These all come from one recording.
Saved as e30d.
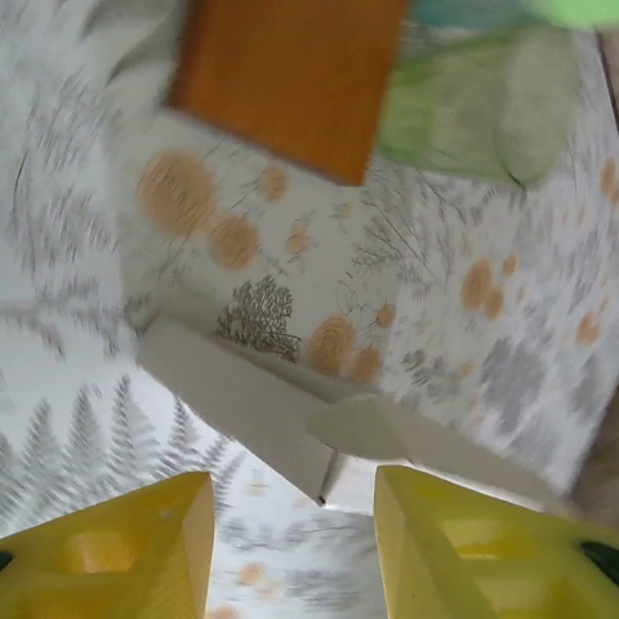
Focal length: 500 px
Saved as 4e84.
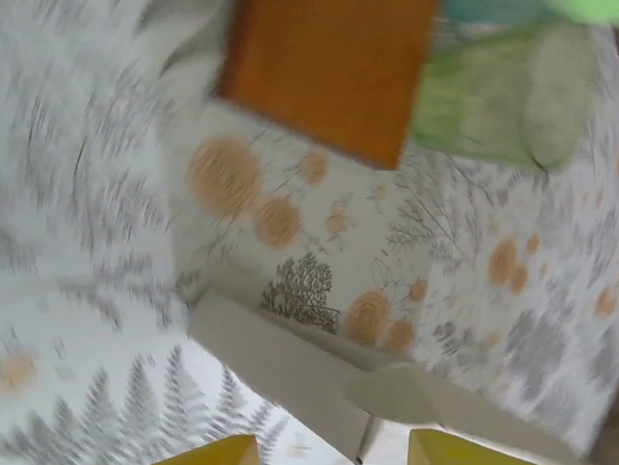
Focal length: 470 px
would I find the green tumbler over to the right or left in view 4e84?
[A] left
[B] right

B

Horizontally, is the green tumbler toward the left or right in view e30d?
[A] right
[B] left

A

